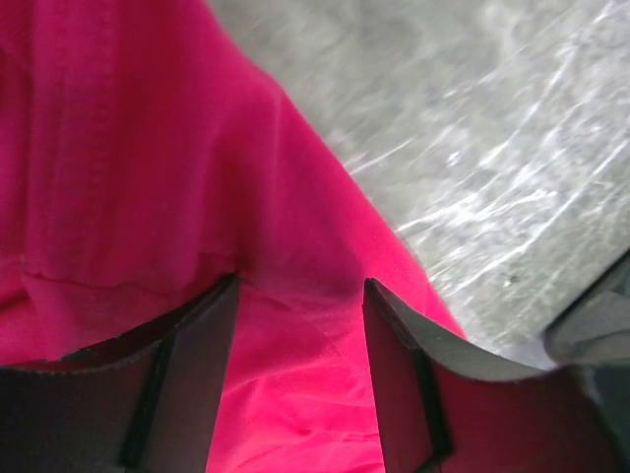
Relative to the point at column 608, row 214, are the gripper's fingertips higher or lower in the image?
lower
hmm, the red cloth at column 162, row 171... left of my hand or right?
left
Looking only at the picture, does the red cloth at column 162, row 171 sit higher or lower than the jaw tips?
higher
